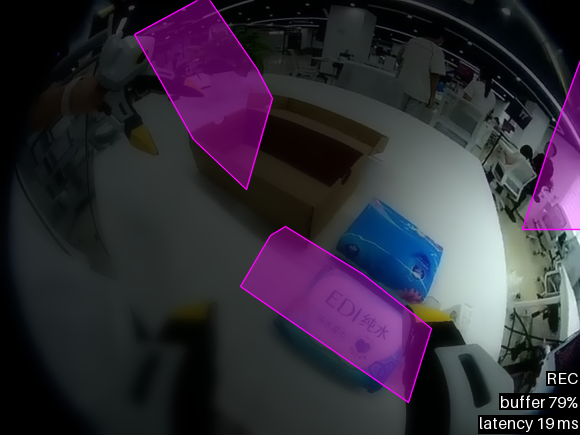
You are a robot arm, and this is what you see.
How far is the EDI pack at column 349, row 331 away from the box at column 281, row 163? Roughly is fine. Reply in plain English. Roughly 33 cm.
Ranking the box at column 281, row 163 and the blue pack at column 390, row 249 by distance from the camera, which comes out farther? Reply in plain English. That's the box.
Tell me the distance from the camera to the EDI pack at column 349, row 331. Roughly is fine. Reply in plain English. I'd estimate 16 cm.
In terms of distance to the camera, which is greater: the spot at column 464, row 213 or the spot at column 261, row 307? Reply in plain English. The spot at column 464, row 213 is the more distant one.
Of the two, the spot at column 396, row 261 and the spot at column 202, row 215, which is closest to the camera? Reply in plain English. The spot at column 396, row 261 sits closer.
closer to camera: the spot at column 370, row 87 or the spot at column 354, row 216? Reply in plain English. the spot at column 354, row 216
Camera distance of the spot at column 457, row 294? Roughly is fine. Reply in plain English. Close to 24 cm.
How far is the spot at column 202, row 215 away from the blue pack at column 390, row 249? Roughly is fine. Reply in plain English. 29 cm or so.
